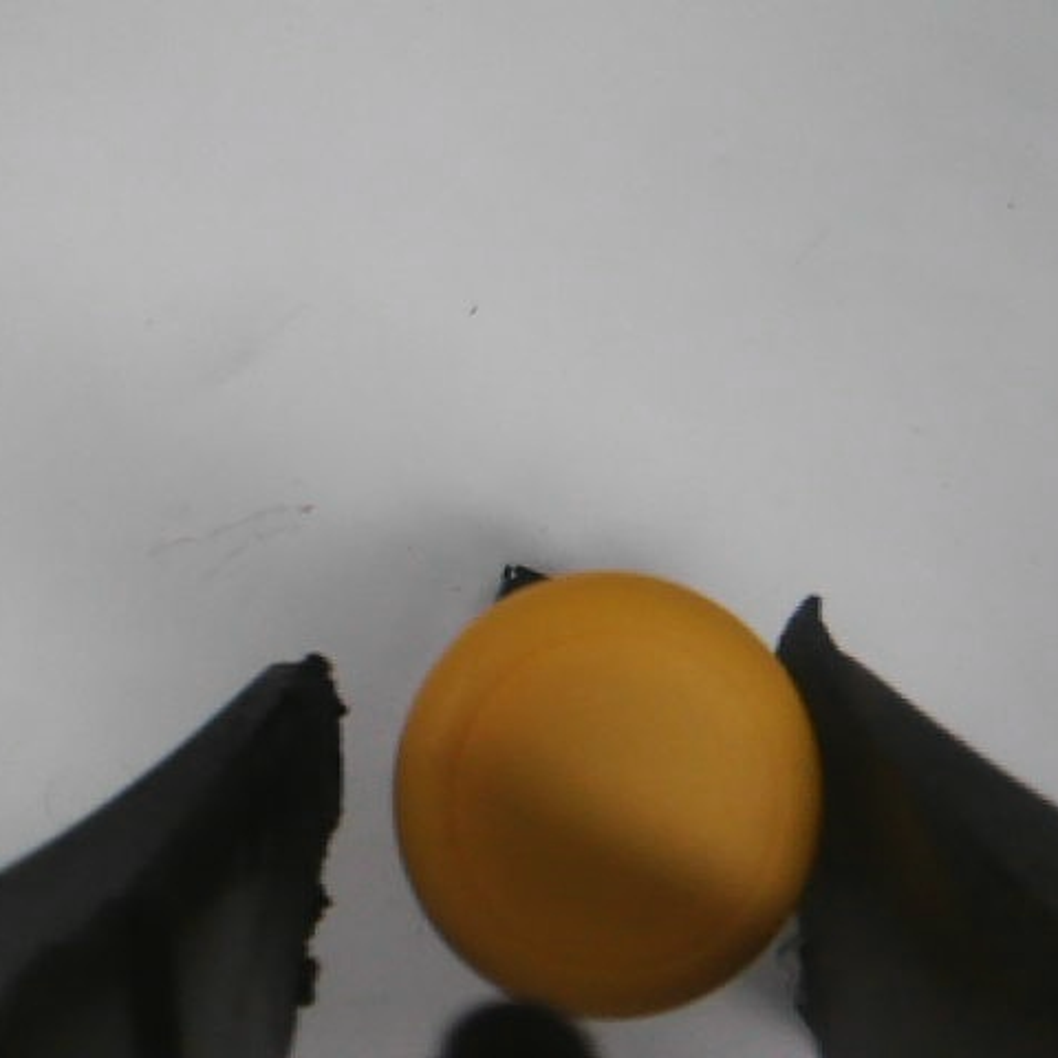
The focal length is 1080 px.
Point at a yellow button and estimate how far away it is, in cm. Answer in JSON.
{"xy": [609, 781], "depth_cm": 9.5}
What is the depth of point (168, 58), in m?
0.18
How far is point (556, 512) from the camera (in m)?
0.17
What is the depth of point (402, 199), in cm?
17.9
